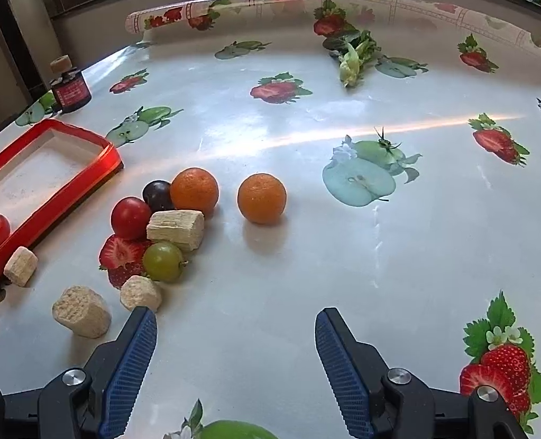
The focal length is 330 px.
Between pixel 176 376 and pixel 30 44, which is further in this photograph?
pixel 30 44

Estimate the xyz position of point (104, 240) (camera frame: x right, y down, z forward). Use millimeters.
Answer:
(-133, 17, 238)

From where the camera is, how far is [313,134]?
0.304m

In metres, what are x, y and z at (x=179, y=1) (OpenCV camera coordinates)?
(-0.409, -1.063, 1.275)

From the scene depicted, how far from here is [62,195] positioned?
243mm

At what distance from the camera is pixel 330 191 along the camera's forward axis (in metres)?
0.252

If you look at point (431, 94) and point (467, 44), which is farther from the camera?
point (467, 44)

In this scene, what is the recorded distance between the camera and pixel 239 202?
0.748 ft

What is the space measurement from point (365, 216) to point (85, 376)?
20.6 centimetres

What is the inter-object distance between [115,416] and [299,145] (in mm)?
268

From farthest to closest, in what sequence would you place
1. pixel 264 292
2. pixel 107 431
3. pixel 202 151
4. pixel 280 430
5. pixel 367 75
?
1. pixel 367 75
2. pixel 202 151
3. pixel 264 292
4. pixel 280 430
5. pixel 107 431

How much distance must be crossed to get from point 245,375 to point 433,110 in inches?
13.19

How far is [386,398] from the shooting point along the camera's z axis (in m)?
0.073

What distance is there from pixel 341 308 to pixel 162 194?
153mm

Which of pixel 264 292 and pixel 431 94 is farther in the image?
pixel 431 94

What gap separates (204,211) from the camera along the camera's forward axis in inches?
9.17

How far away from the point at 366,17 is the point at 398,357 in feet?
1.803

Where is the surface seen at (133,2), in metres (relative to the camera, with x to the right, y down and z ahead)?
(-0.690, -1.169, 1.336)

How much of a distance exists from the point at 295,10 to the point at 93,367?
24.46 inches

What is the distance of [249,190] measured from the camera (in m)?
0.222

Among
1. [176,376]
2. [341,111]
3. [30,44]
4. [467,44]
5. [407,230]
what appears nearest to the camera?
[176,376]

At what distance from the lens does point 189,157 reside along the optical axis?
299 millimetres

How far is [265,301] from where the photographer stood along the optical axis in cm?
19.3
